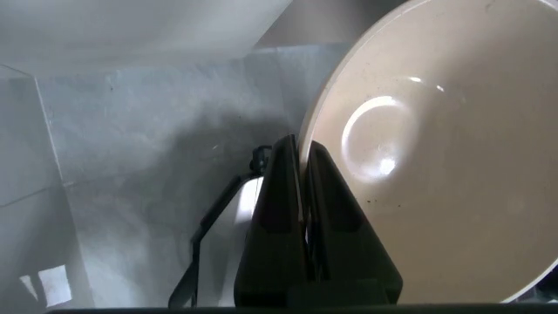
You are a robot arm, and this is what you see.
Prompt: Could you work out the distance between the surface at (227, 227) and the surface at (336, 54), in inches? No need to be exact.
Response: Between the surface at (227, 227) and the surface at (336, 54), the distance is 22 inches.

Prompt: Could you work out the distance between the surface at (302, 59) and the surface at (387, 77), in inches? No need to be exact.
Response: Between the surface at (302, 59) and the surface at (387, 77), the distance is 25 inches.

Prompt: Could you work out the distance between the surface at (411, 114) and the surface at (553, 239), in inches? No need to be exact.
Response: Between the surface at (411, 114) and the surface at (553, 239), the distance is 4 inches.

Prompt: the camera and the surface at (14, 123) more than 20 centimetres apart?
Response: Yes

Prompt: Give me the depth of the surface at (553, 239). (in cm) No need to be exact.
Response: Relative to the camera, the surface at (553, 239) sits at a depth of 14 centimetres.

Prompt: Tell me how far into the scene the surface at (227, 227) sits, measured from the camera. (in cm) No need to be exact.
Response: The depth of the surface at (227, 227) is 48 centimetres.

